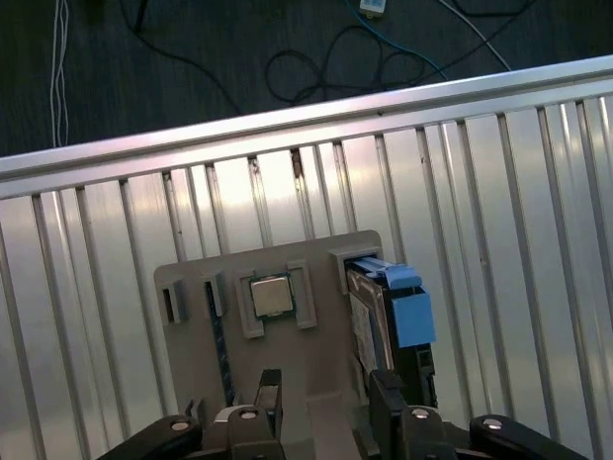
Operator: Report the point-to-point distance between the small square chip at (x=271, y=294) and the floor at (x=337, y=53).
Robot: About 106.2cm
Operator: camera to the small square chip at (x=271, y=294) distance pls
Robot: About 34.1cm
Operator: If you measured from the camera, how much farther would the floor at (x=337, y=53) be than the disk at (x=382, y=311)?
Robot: About 99.4cm
